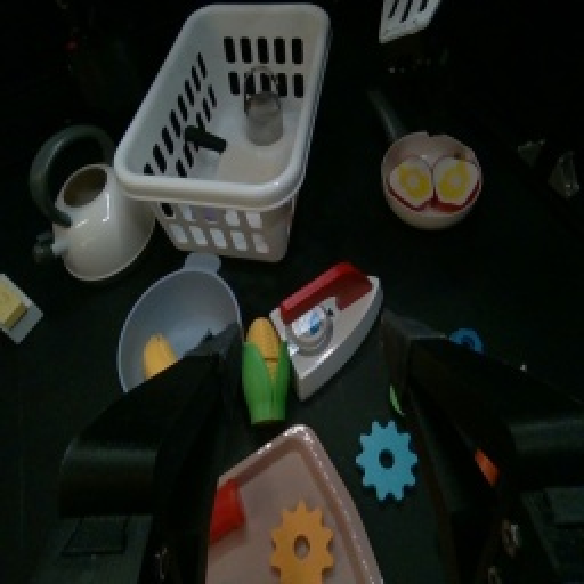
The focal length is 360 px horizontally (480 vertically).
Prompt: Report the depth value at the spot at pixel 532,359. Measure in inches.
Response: 14.4

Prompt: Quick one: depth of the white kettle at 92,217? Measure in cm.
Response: 43.5

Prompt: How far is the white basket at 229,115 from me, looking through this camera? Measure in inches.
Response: 23.8

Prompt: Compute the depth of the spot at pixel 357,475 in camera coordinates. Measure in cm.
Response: 33.0

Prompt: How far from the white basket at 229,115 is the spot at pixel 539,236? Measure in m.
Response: 0.477

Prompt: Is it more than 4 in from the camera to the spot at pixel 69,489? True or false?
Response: False

